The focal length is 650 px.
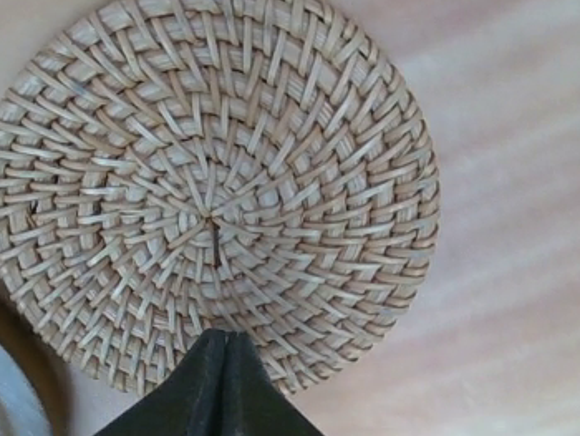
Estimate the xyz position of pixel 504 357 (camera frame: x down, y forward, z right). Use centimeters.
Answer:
(3.5, 16.1, 5.3)

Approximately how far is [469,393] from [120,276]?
0.09 metres

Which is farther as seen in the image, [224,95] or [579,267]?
[579,267]

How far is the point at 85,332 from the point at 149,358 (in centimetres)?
1.6

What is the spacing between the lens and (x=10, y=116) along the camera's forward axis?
0.13 metres

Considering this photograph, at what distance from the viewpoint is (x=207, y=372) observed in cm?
11.3

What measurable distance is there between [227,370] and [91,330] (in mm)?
45

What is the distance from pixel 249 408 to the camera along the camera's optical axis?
0.10 m

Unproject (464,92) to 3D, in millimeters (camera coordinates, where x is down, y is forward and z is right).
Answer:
(-26, 139, 36)

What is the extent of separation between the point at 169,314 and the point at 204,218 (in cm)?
2.4

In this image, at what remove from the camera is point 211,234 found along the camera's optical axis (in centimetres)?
14.1

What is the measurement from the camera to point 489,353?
16.1 cm

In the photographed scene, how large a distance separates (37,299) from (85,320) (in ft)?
0.04

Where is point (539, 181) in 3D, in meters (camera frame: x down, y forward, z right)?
(-0.008, 0.147, 0.055)

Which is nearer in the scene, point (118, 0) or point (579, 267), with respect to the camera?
point (118, 0)

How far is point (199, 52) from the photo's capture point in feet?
0.43

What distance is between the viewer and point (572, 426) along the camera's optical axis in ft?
0.56

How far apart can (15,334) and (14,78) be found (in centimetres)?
5.9

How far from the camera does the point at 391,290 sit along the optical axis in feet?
0.47

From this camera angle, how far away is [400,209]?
0.14 meters
